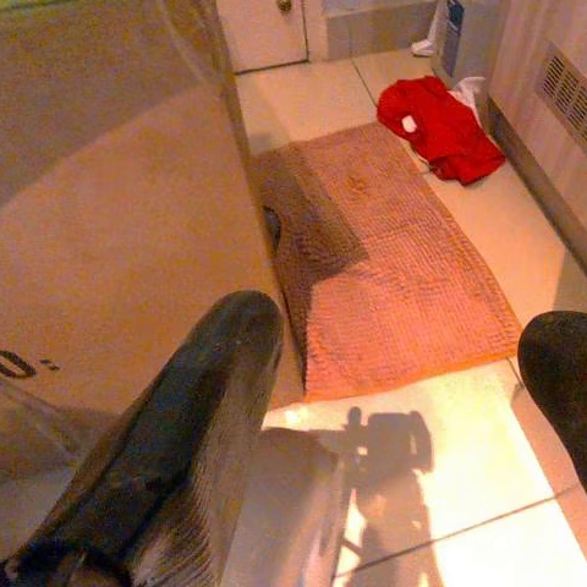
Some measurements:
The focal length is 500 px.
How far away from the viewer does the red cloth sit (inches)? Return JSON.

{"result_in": 36.0}

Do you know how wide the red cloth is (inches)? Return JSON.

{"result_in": 5.0}

